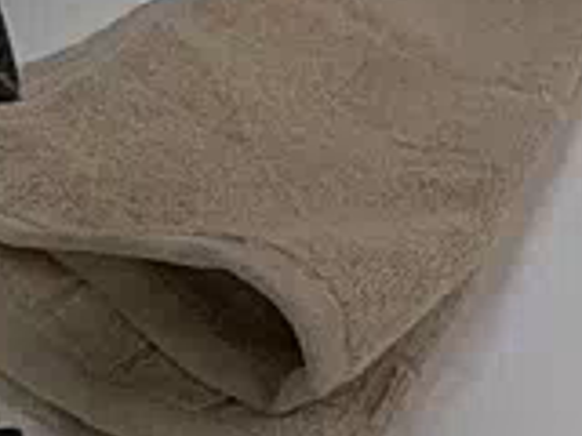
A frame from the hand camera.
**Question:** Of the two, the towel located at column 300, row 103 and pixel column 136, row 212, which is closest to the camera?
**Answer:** pixel column 136, row 212

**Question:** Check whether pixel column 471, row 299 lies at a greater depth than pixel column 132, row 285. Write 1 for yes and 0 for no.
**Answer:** 1

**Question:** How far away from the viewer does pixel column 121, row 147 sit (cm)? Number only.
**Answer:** 27.1

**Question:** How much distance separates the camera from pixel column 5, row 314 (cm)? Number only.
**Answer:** 22.1

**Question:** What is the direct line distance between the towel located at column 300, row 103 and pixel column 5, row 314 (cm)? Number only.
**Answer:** 14.2

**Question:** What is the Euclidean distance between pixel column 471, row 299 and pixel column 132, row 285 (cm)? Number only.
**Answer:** 11.9

